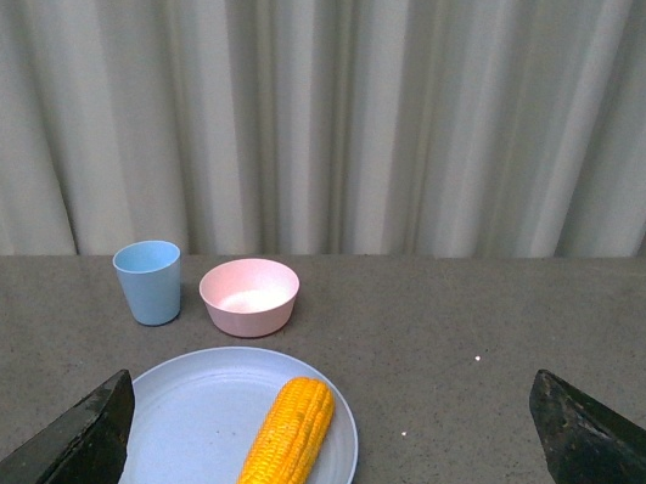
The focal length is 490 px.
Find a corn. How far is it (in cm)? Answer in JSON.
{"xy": [288, 440], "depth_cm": 37.1}
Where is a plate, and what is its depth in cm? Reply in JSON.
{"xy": [204, 400], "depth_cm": 46.7}
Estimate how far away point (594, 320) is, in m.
0.58
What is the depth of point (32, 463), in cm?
7.1
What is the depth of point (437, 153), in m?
0.69
